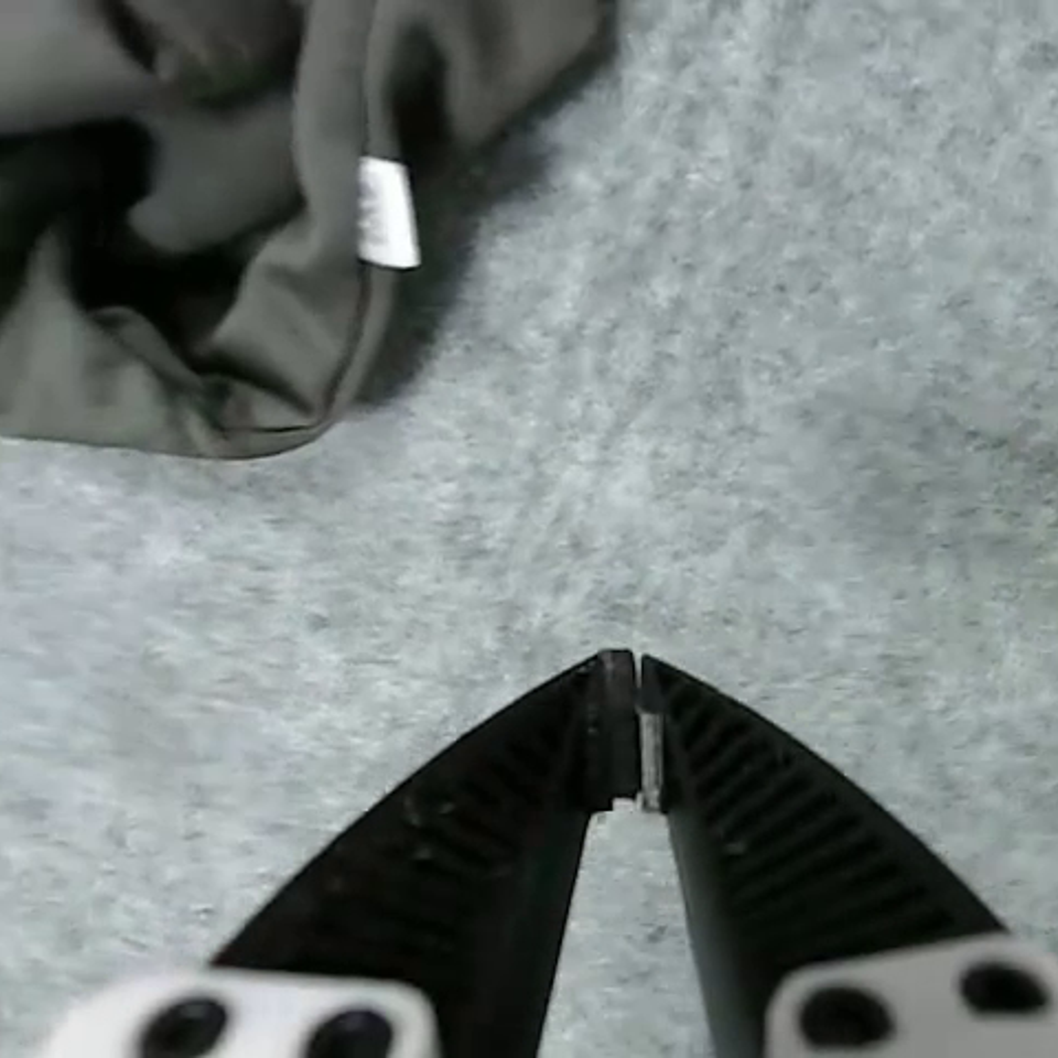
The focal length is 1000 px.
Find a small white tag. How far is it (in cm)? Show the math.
Position in the image: (386, 199)
Edges: (390, 162), (390, 267)
Span in the image = 267 - 162 = 105 px
Physical span ≈ 1.5 cm
Depth = focal length * physical span / span in the image = 1000 * 1.5 / 105 = 14.3 cm
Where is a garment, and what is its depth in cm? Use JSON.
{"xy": [197, 309], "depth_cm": 17.7}
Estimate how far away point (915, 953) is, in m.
0.079
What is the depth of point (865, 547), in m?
0.193
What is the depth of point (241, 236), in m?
0.171
